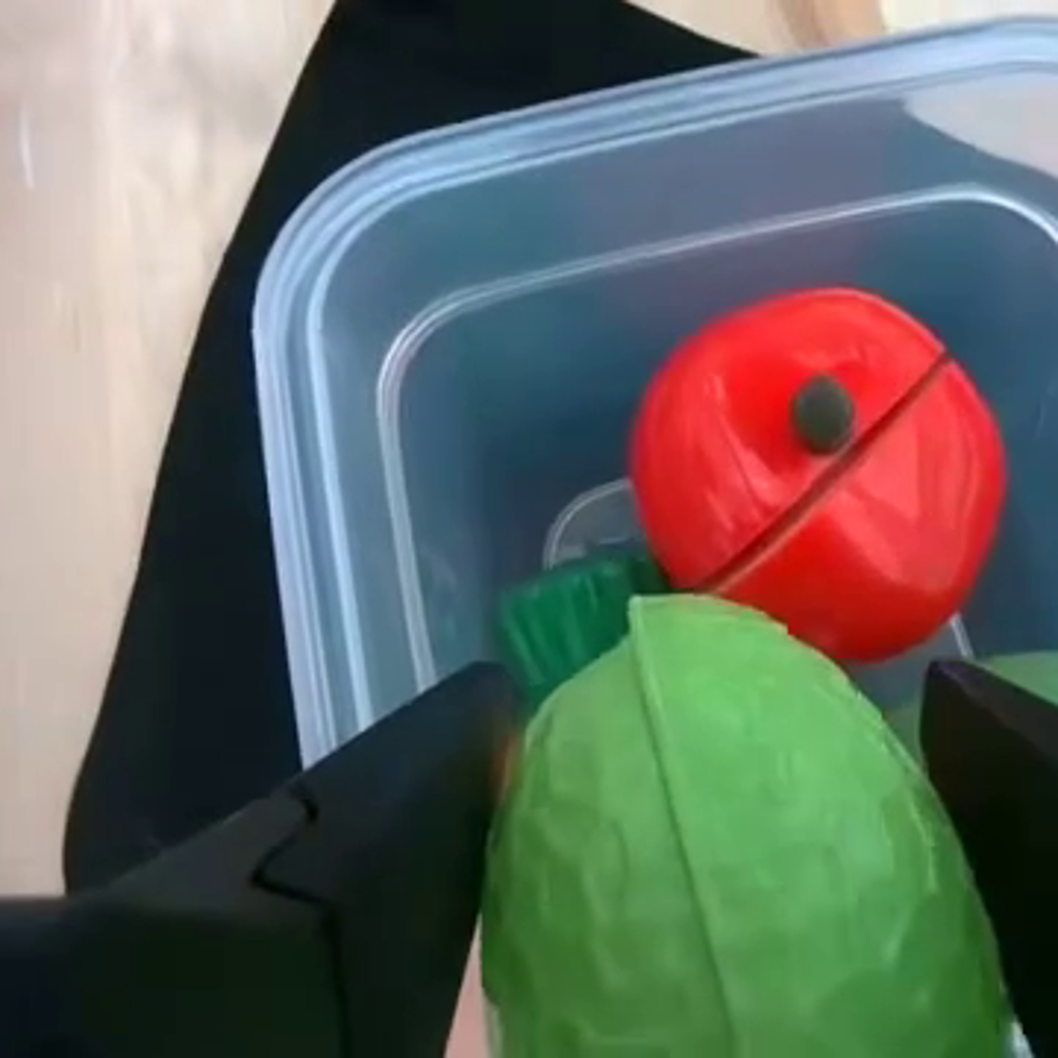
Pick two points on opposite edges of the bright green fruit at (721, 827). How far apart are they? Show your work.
True span ≈ 4.1 cm
Opposite edges: (498, 827), (950, 827)
Span in pixels = 950 - 498 = 452 px
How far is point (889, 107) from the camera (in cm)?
12.7
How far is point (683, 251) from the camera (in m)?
0.142
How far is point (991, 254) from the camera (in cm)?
15.1
